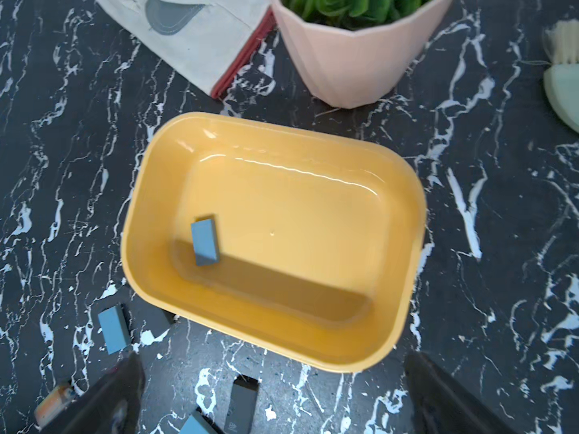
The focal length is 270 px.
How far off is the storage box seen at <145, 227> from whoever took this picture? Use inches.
10.2 inches
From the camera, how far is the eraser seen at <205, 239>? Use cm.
27.9 centimeters
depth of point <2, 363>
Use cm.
32.0 centimeters
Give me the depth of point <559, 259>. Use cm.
24.0 centimeters
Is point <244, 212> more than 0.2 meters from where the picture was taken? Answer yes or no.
yes
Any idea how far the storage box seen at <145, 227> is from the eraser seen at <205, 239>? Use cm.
5.8 centimeters
